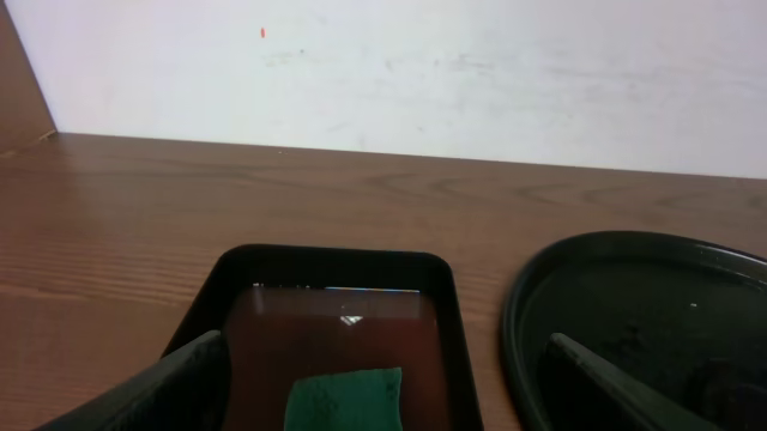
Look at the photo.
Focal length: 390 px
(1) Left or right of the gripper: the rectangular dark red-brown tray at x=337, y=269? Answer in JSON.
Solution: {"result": "left"}
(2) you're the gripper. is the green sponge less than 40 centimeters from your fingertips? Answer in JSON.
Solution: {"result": true}
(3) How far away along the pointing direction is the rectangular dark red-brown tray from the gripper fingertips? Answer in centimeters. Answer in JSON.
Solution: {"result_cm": 20.6}
